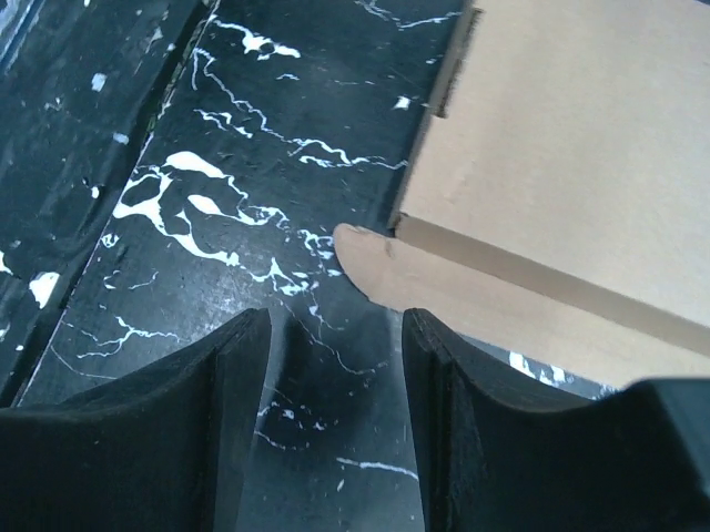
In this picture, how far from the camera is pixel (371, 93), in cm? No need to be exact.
Roughly 20 centimeters.
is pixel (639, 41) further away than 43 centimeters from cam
No.
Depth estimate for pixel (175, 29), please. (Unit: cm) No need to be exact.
Roughly 20 centimeters.
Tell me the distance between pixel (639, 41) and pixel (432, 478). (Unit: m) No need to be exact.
Roughly 0.19 meters.
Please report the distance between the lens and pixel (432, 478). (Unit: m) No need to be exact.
Roughly 0.12 meters.
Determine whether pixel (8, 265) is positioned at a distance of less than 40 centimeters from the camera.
Yes.
